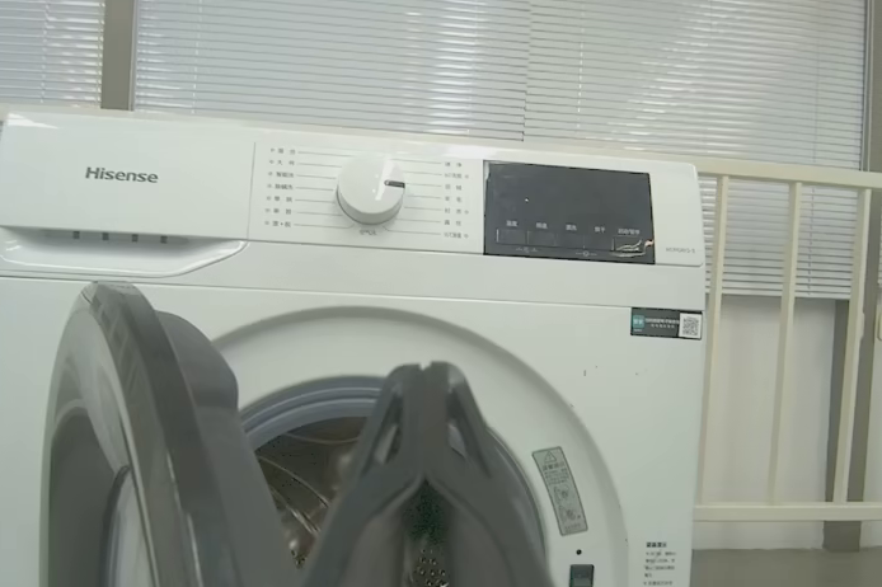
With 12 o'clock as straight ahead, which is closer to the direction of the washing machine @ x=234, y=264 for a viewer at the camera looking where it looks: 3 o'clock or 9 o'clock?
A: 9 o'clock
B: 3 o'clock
A
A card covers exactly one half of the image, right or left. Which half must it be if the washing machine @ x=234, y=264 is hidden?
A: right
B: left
B
